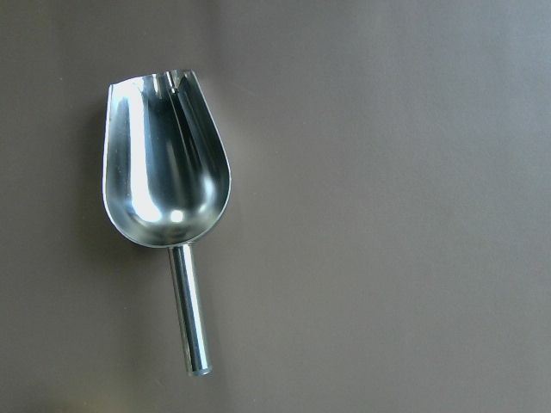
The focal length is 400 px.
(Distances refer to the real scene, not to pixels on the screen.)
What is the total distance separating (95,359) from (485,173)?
364mm

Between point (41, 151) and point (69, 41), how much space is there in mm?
95

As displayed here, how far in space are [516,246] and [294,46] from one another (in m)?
0.250

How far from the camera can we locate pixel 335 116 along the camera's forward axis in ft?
1.083

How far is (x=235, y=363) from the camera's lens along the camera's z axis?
0.339 metres

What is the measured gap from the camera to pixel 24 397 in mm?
342

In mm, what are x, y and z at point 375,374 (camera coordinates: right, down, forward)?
(84, 144, 338)

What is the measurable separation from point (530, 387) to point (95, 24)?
47.9 centimetres

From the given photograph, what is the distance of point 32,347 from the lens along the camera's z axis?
0.341 meters

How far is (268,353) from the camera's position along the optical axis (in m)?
0.339

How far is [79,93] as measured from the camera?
332 millimetres

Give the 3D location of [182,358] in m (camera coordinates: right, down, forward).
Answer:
(-0.081, 0.131, 0.340)

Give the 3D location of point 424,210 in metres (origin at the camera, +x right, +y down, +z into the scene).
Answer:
(0.124, 0.004, 0.333)

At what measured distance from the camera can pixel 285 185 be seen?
1.093 ft

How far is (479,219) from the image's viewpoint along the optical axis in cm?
33.2

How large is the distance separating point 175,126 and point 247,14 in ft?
0.365

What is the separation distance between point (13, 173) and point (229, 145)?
0.605 ft

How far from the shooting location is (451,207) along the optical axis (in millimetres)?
332
